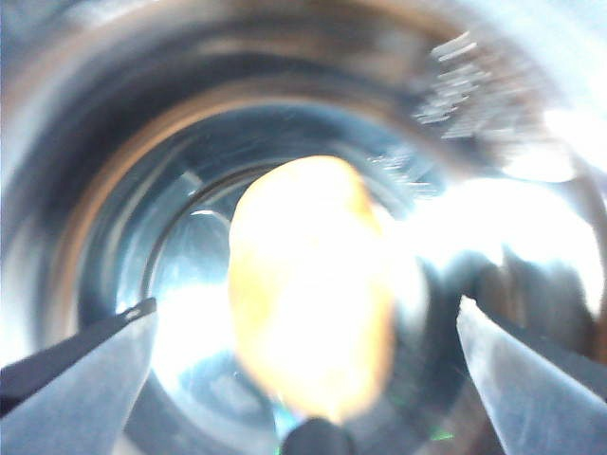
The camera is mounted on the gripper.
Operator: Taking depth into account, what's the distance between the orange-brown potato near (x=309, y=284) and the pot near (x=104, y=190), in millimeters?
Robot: 101 mm
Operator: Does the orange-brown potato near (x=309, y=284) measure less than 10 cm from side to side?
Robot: yes
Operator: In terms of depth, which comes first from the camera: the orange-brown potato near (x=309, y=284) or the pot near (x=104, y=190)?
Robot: the orange-brown potato
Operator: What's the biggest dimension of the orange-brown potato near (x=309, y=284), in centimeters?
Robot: 8.7 cm
